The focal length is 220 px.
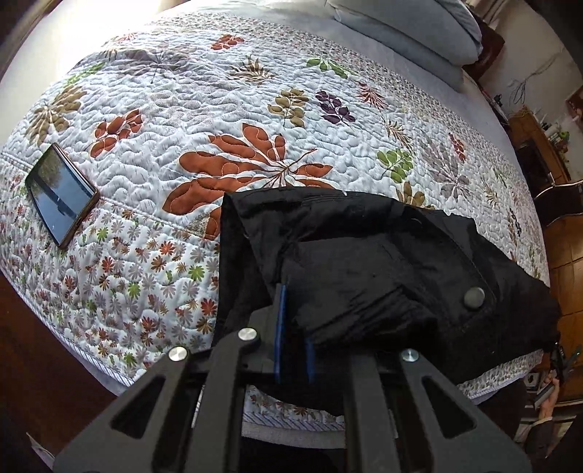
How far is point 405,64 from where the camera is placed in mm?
549

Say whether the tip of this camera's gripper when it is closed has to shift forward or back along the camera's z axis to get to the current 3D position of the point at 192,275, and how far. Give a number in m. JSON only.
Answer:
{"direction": "forward", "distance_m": 0.039}

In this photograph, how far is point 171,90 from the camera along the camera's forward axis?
226 millimetres

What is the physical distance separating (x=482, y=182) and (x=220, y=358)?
0.641 meters

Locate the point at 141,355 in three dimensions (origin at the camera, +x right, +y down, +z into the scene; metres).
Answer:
(-0.132, 0.101, 0.142)

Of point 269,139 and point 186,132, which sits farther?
point 269,139

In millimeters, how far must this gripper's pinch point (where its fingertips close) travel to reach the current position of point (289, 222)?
55

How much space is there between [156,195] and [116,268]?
7.8 centimetres

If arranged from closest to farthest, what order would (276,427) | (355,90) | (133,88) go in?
(276,427) < (133,88) < (355,90)

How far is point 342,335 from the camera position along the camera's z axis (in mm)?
75

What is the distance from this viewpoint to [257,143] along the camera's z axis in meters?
0.235

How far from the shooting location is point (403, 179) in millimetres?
300

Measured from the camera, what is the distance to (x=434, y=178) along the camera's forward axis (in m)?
0.342

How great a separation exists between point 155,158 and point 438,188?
0.428m

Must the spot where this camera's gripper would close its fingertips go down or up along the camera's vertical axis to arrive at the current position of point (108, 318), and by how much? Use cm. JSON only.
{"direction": "down", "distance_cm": 3.6}

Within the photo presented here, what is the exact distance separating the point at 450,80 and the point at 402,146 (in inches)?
29.28

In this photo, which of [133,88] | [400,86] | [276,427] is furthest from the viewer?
[400,86]

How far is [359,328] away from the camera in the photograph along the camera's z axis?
0.253 feet

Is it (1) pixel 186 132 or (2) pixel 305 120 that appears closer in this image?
(1) pixel 186 132

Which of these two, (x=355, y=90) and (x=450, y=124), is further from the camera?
(x=450, y=124)

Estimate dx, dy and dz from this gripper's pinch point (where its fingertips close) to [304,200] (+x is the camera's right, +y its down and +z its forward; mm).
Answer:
(9, -64, 36)

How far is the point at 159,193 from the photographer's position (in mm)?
182

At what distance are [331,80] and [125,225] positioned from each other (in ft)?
1.368

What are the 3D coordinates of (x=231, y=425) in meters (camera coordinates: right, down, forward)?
(-0.015, 0.047, 0.040)

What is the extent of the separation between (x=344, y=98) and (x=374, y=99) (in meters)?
0.103

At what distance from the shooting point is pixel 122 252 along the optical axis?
0.154 m

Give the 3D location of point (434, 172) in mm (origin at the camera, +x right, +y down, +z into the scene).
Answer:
(268, -128, 351)
